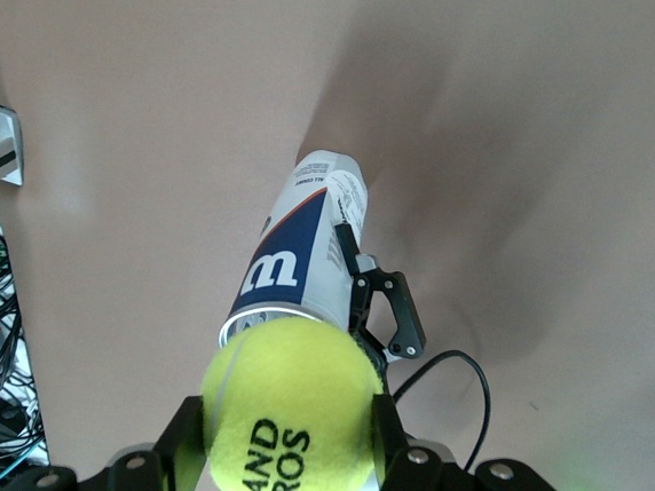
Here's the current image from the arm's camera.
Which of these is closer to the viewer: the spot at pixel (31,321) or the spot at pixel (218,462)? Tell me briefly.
The spot at pixel (218,462) is closer to the camera.
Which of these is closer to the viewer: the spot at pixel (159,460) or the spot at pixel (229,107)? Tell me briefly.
The spot at pixel (159,460) is closer to the camera.
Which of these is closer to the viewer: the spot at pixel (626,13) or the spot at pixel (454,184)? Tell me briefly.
The spot at pixel (626,13) is closer to the camera.
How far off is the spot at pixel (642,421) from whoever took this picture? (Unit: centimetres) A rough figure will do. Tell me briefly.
54 centimeters or so.
